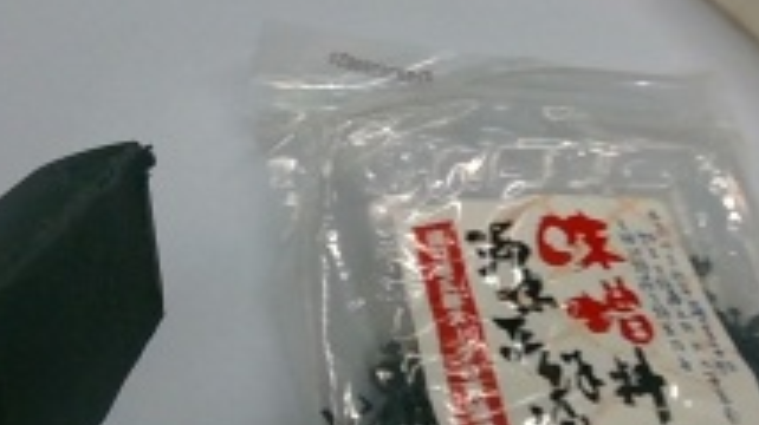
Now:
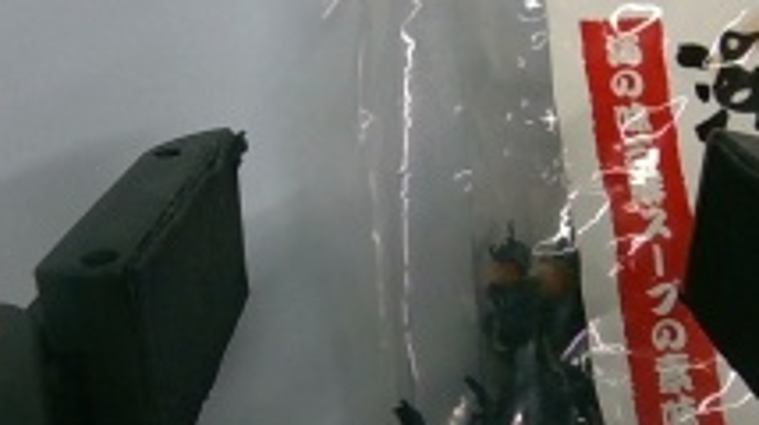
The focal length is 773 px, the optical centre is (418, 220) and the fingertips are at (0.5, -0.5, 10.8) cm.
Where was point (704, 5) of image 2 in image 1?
[480, 212]
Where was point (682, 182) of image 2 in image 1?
[472, 297]
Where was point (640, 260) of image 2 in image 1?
[451, 332]
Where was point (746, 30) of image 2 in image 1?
[502, 220]
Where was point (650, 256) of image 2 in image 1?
[455, 331]
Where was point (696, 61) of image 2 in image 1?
[476, 238]
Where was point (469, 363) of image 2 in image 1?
[363, 389]
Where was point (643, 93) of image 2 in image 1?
[448, 257]
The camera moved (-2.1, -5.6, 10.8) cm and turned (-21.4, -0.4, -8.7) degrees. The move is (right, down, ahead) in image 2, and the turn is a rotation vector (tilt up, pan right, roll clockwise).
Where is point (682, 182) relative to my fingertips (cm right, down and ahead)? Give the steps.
Same point in image 1: (472, 297)
Lens distortion: small
Without the rotation = (472, 297) rotated by (21.4, 0.4, 8.7) degrees = (489, 12)
Shift in x = 489 - 682 = -193 px
Pixels from centre = 489 - 418 = 71 px
Depth = (focal length * move right - pixels from centre * move ahead) / shift = (773 * (-2.1) - 71 * 10.8) / (-193) = (-1623.3 - 766.8) / (-193) = -2390.1 / (-193) = 12.4 cm
Right of the camera = (x - centre x) * depth / focal length = (682 - 418) * 12.4 / 773 = 4.2 cm
Down from the camera = (y - centre y) * depth / focal length = (182 - 220) * 12.4 / 773 = -0.6 cm
Offset = (right, down, depth) - fingertips = (4.2, -0.6, 12.4) - (0.5, -0.5, 10.8) = (3.7, -0.1, 1.6) cm
Is that point where the fingertips would close? no
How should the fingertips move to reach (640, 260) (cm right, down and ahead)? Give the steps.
Same point in image 1: (451, 332)
Lens distortion: small
Without the rotation = (451, 332) rotated by (21.4, 0.4, 8.7) degrees = (462, 45)
Shift in y = 45 - 260 = -215 px
Pixels from centre = 45 - 220 = -175 px
Depth = (focal length * move down - pixels from centre * move ahead) / shift = (773 * (-5.6) - (-175) * 10.8) / (-215) = (-4328.8 - (-1890)) / (-215) = -2438.8 / (-215) = 11.3 cm
Right of the camera = (x - centre x) * depth / focal length = (640 - 418) * 11.3 / 773 = 3.2 cm
Down from the camera = (y - centre y) * depth / focal length = (260 - 220) * 11.3 / 773 = 0.6 cm
Offset = (right, down, depth) - fingertips = (3.2, 0.6, 11.3) - (0.5, -0.5, 10.8) = (2.7, 1.1, 0.5) cm
Is that point where the fingertips would close? maybe
